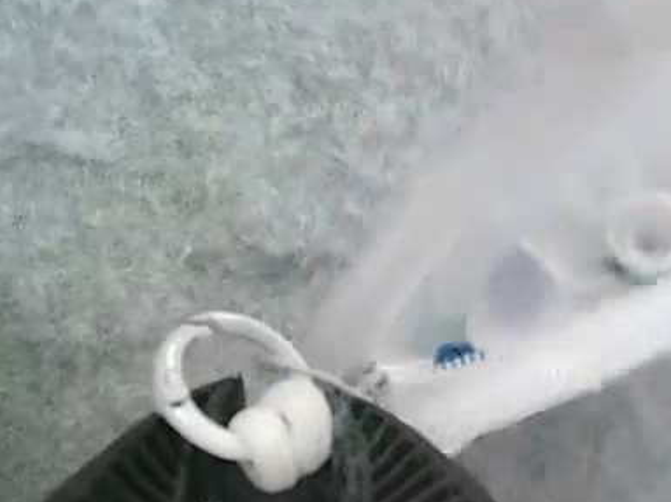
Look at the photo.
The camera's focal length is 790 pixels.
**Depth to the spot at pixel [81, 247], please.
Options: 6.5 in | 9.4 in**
9.4 in

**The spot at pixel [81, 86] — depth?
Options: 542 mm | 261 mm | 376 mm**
261 mm

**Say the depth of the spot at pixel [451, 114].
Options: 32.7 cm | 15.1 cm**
32.7 cm

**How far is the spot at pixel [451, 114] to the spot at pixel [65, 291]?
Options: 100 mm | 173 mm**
173 mm

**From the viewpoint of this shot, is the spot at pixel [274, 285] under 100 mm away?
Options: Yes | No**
No

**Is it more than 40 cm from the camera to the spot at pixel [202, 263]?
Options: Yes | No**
No

